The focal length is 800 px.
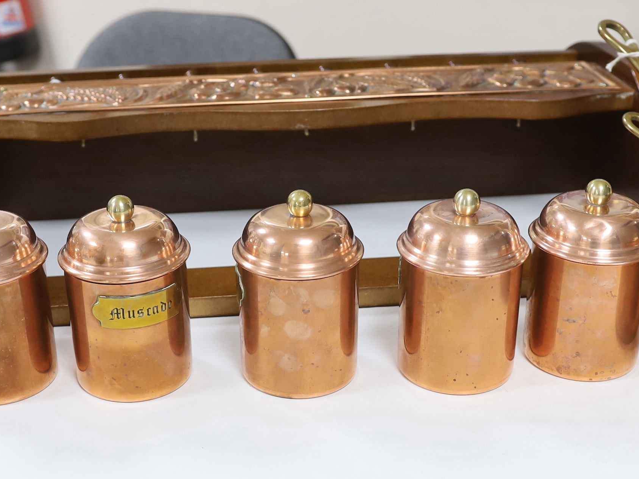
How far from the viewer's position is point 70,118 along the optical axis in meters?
0.90

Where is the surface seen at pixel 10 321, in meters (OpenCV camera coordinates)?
(-0.25, 0.07, 0.66)

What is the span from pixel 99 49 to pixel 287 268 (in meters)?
0.96

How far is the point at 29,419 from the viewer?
26.9 inches

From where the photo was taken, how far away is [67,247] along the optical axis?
66 cm

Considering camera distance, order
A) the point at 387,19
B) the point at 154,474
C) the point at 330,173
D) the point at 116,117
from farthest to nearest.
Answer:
the point at 387,19 → the point at 330,173 → the point at 116,117 → the point at 154,474

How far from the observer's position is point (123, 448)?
0.65 metres

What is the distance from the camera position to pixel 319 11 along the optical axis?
2210 mm

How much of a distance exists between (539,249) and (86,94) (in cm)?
57

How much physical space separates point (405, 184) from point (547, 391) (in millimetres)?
439

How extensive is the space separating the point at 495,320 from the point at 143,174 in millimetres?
549

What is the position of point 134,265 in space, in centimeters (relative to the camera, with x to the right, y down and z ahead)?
(-15, 2, 64)

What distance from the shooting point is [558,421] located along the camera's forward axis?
67 cm

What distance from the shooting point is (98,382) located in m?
0.70

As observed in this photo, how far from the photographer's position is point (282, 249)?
0.64m

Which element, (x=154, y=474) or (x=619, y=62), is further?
(x=619, y=62)

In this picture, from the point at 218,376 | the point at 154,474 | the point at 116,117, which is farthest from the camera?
the point at 116,117

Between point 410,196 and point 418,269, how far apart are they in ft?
1.45

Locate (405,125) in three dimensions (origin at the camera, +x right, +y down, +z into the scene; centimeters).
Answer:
(11, -15, 105)

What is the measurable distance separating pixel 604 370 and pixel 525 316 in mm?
110

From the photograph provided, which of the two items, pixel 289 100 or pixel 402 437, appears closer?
pixel 402 437

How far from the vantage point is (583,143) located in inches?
42.3

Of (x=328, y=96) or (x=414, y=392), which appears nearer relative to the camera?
(x=414, y=392)
